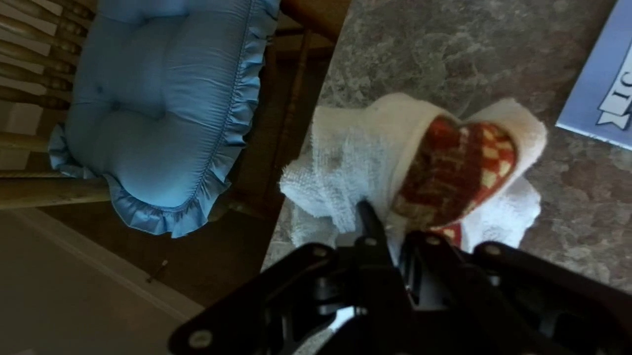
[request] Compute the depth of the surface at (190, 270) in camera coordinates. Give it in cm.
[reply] 102.7
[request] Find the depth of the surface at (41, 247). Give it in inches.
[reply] 42.1
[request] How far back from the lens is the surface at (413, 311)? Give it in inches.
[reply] 3.4
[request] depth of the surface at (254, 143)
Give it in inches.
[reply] 27.2
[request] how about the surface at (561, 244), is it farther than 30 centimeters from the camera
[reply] no
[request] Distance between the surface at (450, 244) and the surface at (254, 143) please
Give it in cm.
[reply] 59.6
